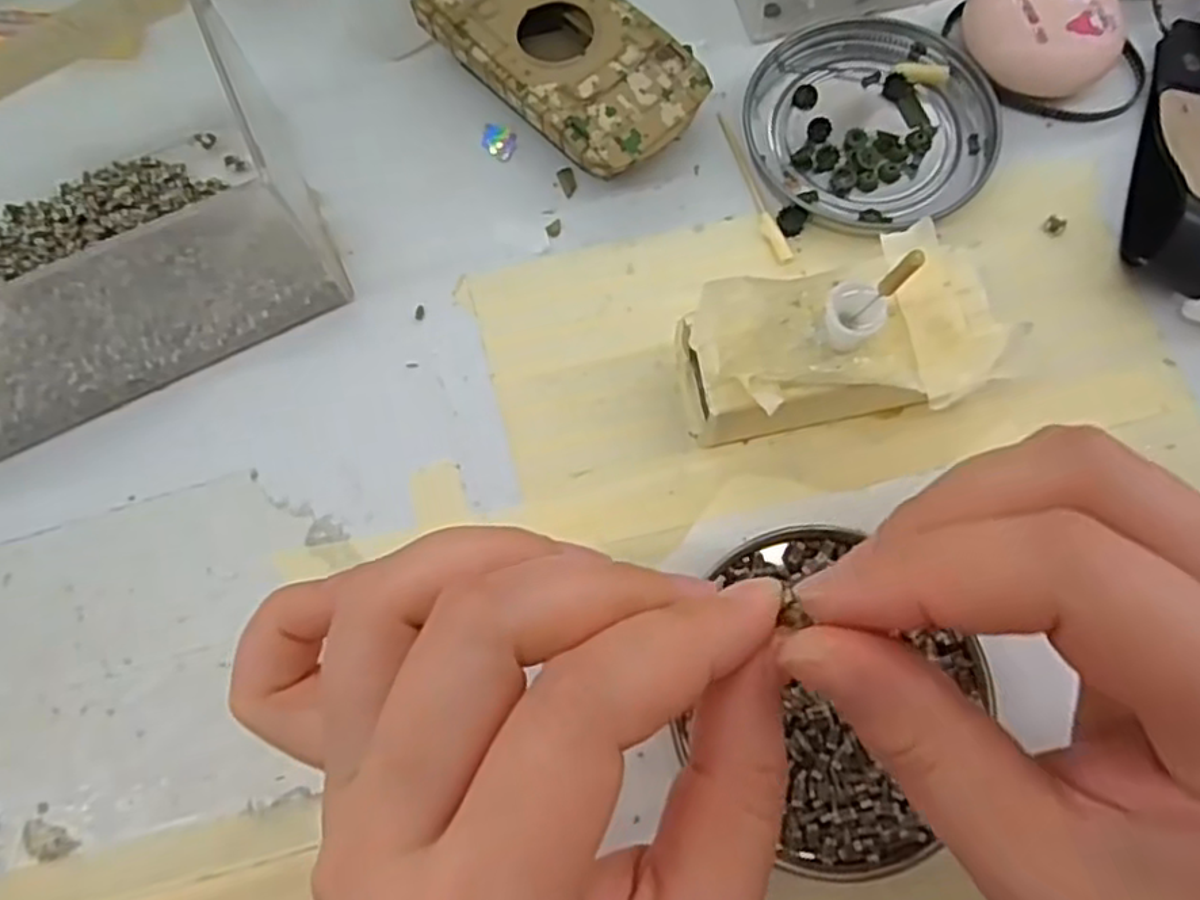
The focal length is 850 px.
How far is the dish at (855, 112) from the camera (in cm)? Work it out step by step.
Endpoints: (741, 124), (1001, 124)
Physical size ≈ 8.5 cm
Size in pixels = 1001 - 741 = 260 px
Distance from the camera = focal length * physical size / size in pixels = 850 * 8.5 / 260 = 27.8 cm
